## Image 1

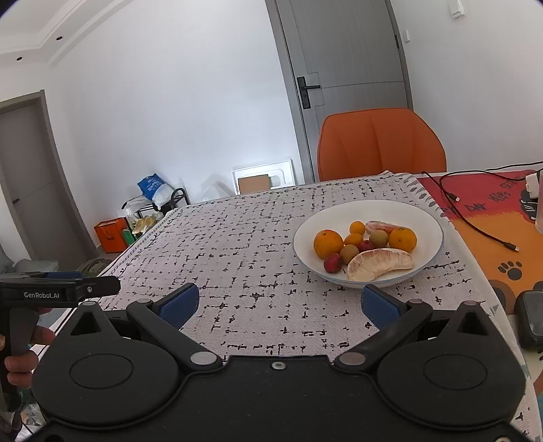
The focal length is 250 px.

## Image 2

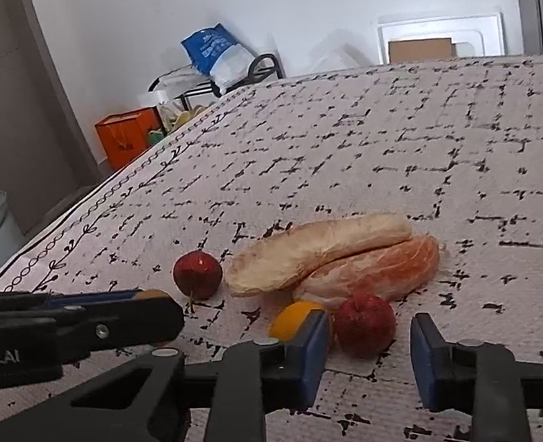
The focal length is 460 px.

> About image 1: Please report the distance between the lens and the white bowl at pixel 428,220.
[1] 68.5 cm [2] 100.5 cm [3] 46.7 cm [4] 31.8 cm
4
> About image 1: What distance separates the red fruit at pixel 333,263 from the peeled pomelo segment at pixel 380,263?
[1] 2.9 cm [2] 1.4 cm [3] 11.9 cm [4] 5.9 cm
4
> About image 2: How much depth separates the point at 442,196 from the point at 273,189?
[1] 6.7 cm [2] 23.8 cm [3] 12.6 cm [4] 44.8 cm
1
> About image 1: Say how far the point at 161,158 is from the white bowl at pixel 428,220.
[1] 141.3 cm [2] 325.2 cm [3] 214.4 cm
3
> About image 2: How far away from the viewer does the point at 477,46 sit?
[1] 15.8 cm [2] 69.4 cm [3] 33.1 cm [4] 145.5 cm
4
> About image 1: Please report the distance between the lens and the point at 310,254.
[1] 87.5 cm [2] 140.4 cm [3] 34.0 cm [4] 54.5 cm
3
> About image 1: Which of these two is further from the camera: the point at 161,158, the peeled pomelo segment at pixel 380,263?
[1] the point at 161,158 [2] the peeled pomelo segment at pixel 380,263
1
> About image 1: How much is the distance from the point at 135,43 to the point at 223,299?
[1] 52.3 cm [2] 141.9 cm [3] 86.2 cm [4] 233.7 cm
4
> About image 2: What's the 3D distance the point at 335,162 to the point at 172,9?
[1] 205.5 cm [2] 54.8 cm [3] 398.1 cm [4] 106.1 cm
1
